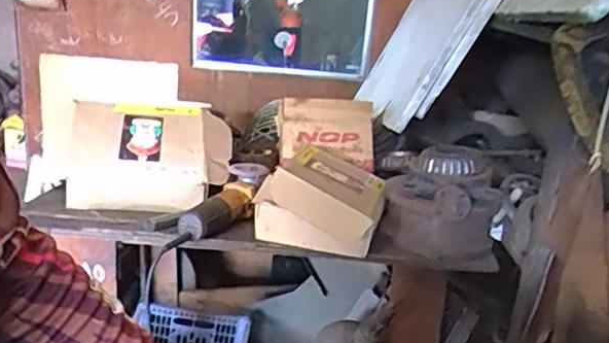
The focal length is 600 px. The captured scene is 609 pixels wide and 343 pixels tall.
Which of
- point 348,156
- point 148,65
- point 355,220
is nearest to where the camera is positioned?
point 355,220

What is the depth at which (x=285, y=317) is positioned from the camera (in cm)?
179.6

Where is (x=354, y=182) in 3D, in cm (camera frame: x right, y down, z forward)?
(9.9, 2.3, 119.2)

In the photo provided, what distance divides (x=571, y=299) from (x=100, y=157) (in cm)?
89.7

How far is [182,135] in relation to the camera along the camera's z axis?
4.056ft

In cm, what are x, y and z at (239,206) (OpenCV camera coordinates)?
(-12.7, 6.8, 117.9)

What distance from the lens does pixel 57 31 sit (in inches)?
81.33

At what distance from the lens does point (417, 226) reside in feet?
3.748

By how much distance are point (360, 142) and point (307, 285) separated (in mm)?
557

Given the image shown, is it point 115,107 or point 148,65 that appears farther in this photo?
point 148,65

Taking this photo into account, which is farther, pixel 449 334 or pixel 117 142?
pixel 449 334

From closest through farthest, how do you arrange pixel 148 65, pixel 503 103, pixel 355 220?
pixel 355 220, pixel 503 103, pixel 148 65

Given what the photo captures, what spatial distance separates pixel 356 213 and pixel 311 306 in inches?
31.04

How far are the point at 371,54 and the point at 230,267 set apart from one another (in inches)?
36.15

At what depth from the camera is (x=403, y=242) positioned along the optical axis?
1.171 metres

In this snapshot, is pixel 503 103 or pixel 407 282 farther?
pixel 503 103

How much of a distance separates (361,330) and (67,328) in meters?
0.885

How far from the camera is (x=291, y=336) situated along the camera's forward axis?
5.897ft

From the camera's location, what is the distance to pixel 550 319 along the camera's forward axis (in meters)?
0.922

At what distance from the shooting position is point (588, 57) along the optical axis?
39.50 inches

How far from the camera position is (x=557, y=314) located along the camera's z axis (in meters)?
0.903

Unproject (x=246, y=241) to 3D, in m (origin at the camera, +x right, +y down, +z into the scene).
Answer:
(-0.103, 0.125, 1.073)

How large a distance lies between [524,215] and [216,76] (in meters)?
1.186
